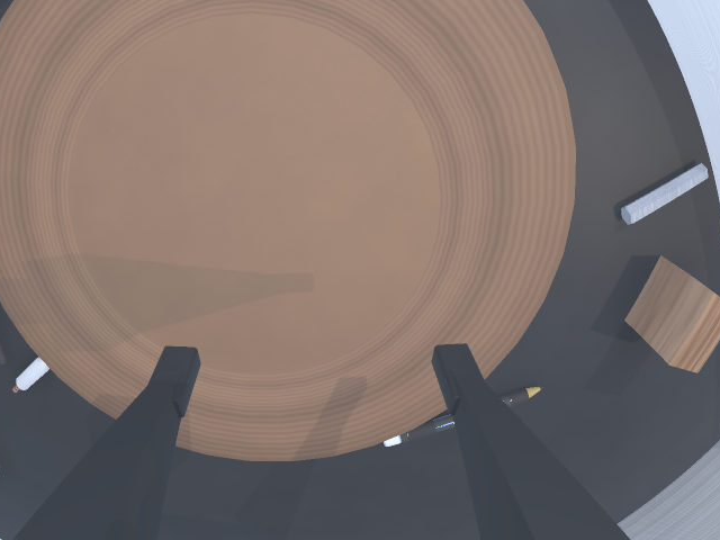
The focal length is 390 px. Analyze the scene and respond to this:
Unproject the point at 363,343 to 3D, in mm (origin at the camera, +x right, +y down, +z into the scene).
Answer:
(2, 33, 172)

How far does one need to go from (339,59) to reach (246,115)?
3.7cm

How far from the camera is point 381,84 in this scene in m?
0.125

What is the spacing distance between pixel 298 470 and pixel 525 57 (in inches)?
9.52

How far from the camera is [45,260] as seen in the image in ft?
0.425

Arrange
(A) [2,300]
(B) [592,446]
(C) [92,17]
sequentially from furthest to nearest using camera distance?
(B) [592,446], (A) [2,300], (C) [92,17]

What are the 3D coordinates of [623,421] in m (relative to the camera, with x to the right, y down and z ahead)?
(0.212, 0.118, 0.246)

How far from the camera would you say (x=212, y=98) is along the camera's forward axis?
0.391 ft

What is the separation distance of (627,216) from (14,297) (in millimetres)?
293

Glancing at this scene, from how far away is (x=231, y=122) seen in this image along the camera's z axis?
0.406ft

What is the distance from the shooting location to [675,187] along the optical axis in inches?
5.98

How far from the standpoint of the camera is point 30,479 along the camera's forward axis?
0.215 meters

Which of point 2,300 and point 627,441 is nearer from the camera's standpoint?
point 2,300

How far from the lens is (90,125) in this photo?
115 mm

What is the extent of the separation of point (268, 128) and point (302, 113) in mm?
13

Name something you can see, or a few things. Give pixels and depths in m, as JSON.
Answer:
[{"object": "pen", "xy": [448, 421], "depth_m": 0.201}, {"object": "plug", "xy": [30, 375], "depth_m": 0.155}, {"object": "cube", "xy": [680, 316], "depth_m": 0.158}, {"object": "plate", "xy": [270, 203], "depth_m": 0.139}]

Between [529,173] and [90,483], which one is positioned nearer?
[90,483]

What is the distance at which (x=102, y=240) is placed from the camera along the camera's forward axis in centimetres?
13.5
